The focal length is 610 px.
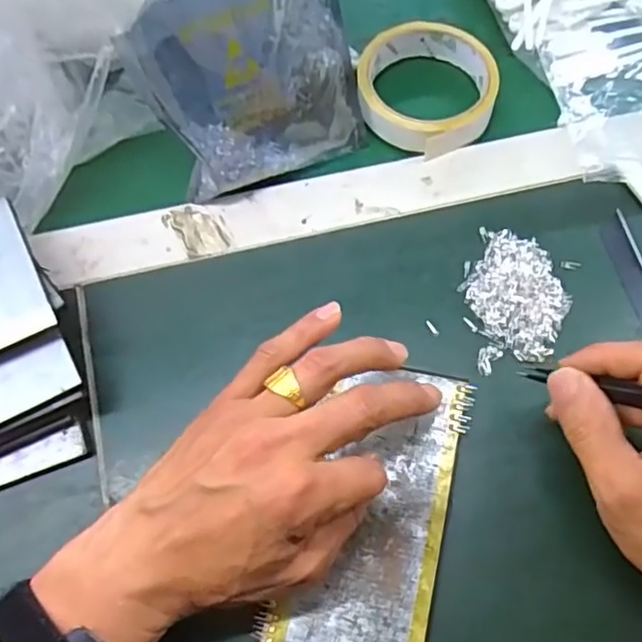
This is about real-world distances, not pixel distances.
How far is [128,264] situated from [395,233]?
0.16 meters

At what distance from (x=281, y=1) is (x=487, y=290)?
195 mm

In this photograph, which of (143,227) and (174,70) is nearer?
(174,70)

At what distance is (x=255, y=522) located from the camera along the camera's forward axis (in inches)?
9.99

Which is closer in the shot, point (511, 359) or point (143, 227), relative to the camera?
point (511, 359)

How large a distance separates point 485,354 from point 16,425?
0.838ft

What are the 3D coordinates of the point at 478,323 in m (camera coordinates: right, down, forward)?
(0.094, 0.002, 0.357)

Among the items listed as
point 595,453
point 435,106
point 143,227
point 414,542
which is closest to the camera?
point 595,453

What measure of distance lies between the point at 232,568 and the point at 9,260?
0.20 metres

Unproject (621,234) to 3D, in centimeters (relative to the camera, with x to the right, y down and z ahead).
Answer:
(19.0, -5.4, 37.4)

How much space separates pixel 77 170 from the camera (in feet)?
1.33

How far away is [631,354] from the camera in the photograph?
0.27m

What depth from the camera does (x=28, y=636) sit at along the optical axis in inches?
9.95

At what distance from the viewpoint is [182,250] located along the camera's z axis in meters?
0.39

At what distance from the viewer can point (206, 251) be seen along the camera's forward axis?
39.3cm

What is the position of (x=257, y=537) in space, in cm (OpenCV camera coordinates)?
(-2.6, 9.1, 25.4)

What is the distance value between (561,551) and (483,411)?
8.4 cm

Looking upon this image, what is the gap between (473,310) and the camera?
1.183 feet

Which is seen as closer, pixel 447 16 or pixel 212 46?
pixel 212 46

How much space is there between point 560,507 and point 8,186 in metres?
0.36

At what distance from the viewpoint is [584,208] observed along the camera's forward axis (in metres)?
0.38

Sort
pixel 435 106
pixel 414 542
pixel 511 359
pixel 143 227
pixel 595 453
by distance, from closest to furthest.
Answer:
pixel 595 453
pixel 414 542
pixel 511 359
pixel 143 227
pixel 435 106

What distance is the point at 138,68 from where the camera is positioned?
0.36 m
